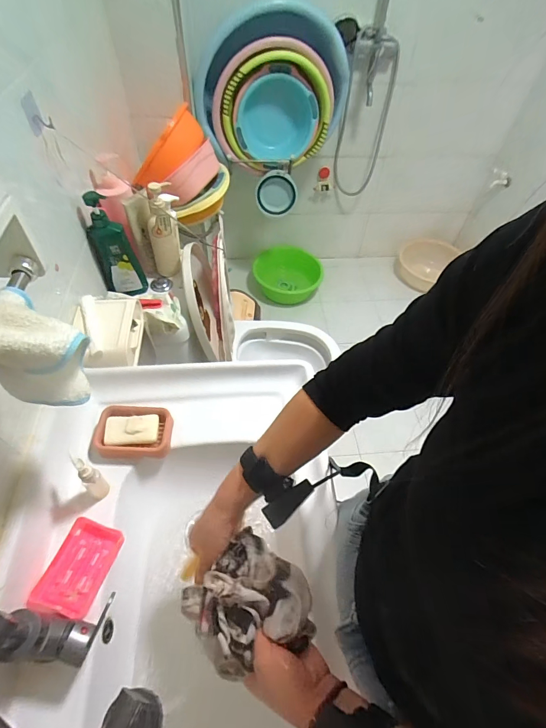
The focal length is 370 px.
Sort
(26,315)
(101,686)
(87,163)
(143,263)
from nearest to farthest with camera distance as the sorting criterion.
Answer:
(26,315)
(101,686)
(87,163)
(143,263)

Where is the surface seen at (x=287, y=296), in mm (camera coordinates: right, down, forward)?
(81, -376, 2059)

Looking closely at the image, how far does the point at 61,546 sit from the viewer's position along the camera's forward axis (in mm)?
554

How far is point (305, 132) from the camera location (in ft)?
5.581

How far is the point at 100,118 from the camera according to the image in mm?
1369

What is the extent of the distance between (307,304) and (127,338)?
57.98 inches

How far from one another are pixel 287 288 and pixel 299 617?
6.388 feet

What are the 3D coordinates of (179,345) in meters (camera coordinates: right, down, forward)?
(-0.251, -0.050, 0.983)

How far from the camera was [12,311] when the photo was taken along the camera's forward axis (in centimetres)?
37.8

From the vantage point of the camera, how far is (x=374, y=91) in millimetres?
1844

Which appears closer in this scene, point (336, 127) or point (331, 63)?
point (331, 63)

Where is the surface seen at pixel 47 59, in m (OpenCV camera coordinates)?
(-0.730, -0.987, 1.189)

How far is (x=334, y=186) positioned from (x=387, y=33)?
2.231 ft

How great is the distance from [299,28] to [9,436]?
168.9cm

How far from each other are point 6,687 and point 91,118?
1658mm

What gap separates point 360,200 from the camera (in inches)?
88.77

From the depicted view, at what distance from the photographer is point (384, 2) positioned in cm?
170.3

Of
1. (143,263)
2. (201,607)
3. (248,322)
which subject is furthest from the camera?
(248,322)

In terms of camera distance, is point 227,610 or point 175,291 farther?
point 175,291

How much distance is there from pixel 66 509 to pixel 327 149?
1.926 meters

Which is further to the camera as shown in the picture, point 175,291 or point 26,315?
point 175,291

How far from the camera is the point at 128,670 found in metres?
0.532

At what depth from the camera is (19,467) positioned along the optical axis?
54.7 centimetres
